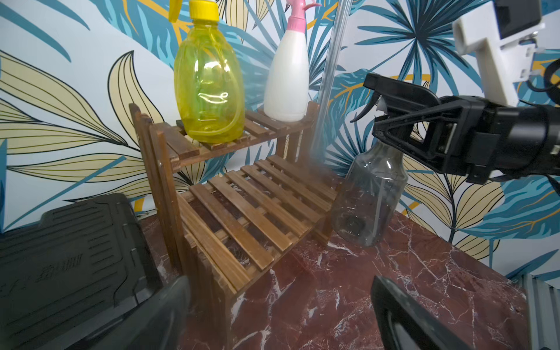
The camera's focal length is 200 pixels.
camera-nearest of the surface at (439, 217) and the surface at (365, 257): the surface at (365, 257)
depth reading for the surface at (232, 197): 14.3 inches
Euclidean the surface at (294, 254)–the surface at (74, 195): 19.0 inches
camera-nearest of the surface at (186, 88) and the surface at (74, 195): the surface at (186, 88)
camera-to-surface at (294, 254) distance: 18.3 inches
true distance the surface at (407, 253) to the surface at (232, 197): 18.9 inches
